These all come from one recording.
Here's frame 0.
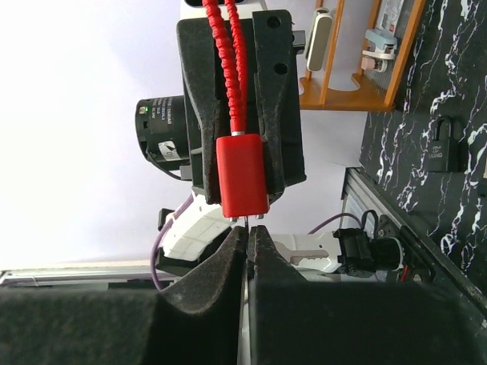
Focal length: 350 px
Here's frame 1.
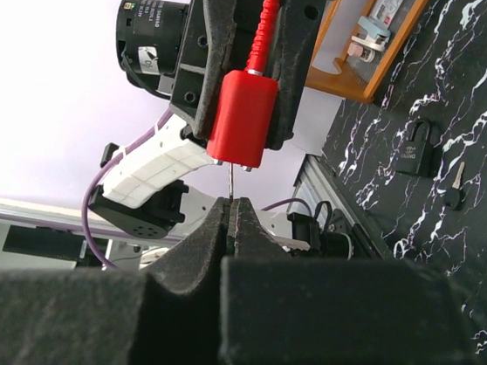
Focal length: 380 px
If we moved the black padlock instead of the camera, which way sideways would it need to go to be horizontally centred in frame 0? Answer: left
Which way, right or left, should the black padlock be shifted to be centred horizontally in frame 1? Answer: left
